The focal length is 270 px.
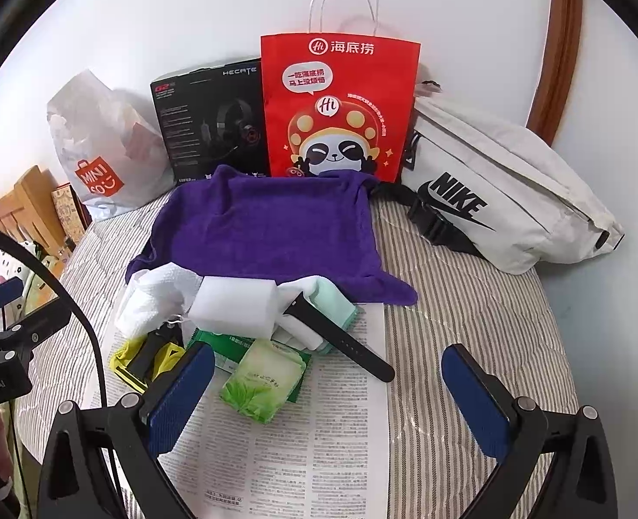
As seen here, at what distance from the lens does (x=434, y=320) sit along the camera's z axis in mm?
303

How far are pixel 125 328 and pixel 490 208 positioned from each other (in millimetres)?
501

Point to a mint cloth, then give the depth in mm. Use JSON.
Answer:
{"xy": [336, 300], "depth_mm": 291}

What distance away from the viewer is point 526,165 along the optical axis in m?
0.253

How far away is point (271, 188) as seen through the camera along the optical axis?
435 millimetres

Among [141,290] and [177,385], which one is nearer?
[177,385]

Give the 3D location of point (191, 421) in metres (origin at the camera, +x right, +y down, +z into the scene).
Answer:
(-0.136, 0.168, 0.219)

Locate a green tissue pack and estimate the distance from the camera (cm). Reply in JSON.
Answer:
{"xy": [264, 374], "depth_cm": 22.6}

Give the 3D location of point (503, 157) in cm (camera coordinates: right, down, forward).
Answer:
(24.7, -14.0, 27.7)

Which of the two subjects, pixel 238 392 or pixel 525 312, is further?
pixel 525 312

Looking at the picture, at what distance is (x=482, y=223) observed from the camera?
32.9 centimetres

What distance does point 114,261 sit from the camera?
36.9 centimetres

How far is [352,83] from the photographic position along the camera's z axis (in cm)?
33.2

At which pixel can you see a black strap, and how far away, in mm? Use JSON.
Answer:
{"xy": [345, 342], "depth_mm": 266}

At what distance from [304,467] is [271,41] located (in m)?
0.520

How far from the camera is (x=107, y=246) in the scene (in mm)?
394

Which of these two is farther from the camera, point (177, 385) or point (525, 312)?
point (525, 312)

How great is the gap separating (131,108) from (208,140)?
7.23 inches

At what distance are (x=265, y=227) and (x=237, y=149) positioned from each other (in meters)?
0.166

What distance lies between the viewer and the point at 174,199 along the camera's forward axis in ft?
1.357
